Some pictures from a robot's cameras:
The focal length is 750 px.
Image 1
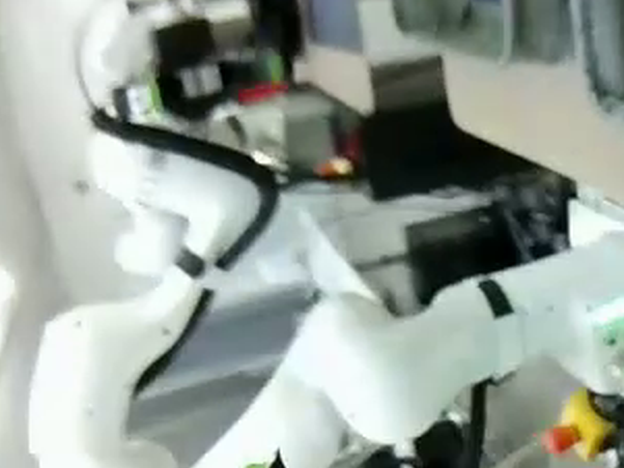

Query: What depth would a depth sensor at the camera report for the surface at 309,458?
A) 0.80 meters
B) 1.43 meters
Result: A) 0.80 meters
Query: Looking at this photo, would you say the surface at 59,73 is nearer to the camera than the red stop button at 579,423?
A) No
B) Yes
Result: A) No
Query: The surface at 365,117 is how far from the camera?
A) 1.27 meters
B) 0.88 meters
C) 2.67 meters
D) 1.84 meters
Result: D) 1.84 meters
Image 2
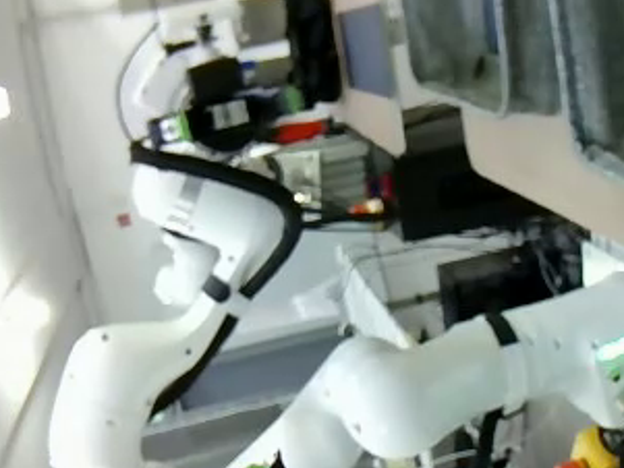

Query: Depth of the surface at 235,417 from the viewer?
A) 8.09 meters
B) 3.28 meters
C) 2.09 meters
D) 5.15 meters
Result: D) 5.15 meters
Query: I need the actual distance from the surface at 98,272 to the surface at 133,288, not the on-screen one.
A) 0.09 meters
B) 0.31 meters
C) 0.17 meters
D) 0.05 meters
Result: B) 0.31 meters
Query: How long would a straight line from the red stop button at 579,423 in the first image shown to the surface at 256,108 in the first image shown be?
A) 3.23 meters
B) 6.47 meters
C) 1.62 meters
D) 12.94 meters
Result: C) 1.62 meters
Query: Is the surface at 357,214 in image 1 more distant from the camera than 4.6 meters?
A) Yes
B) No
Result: B) No
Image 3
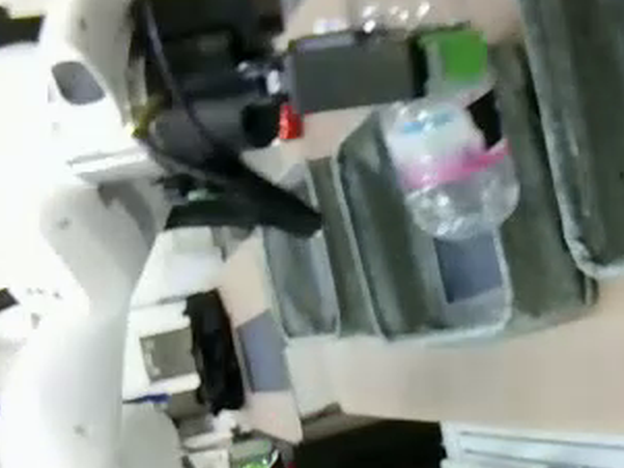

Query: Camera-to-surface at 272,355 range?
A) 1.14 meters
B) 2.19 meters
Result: B) 2.19 meters
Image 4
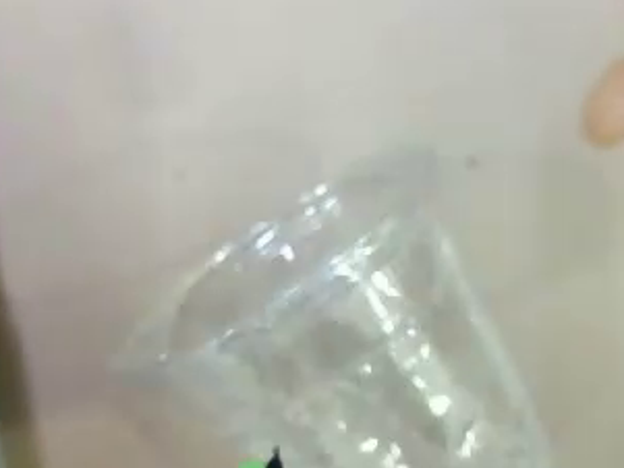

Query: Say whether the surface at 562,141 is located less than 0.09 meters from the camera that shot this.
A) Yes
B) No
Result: B) No
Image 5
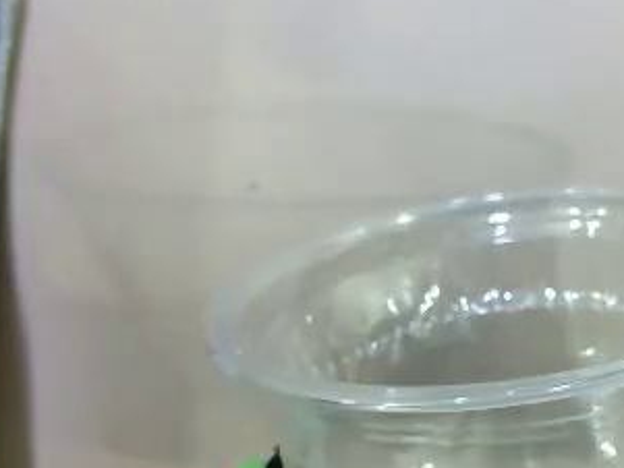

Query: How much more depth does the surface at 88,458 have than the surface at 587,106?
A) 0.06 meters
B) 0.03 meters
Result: B) 0.03 meters
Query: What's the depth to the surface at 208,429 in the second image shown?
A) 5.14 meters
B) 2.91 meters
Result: A) 5.14 meters
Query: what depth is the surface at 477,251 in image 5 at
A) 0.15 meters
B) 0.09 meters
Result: A) 0.15 meters
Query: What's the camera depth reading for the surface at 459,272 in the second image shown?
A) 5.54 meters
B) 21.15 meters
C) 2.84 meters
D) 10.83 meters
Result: C) 2.84 meters
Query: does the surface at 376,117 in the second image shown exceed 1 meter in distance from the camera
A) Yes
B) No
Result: A) Yes
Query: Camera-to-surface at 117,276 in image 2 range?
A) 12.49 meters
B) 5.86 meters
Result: B) 5.86 meters
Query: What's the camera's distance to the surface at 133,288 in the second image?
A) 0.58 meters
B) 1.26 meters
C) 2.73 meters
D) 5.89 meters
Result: D) 5.89 meters
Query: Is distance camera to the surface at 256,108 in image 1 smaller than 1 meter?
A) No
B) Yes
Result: A) No
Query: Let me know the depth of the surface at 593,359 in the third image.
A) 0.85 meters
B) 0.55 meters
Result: B) 0.55 meters
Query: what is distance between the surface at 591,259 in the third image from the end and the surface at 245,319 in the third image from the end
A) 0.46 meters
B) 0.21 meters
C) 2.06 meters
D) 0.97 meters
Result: C) 2.06 meters
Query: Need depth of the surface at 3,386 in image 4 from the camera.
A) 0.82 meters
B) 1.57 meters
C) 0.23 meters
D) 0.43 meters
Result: C) 0.23 meters
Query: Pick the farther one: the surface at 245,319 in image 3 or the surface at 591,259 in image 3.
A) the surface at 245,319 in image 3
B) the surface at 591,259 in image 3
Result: A) the surface at 245,319 in image 3
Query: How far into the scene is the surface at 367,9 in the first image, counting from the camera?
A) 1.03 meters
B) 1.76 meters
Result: B) 1.76 meters
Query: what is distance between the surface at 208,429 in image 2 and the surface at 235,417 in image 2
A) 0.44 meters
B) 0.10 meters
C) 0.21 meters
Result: C) 0.21 meters
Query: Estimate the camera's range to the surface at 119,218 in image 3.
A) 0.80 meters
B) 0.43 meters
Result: B) 0.43 meters
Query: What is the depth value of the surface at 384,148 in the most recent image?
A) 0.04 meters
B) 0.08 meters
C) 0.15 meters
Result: C) 0.15 meters
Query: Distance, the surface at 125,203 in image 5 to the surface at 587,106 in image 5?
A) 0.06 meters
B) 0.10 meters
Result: B) 0.10 meters
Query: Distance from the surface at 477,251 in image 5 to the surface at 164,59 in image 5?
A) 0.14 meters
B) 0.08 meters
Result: B) 0.08 meters
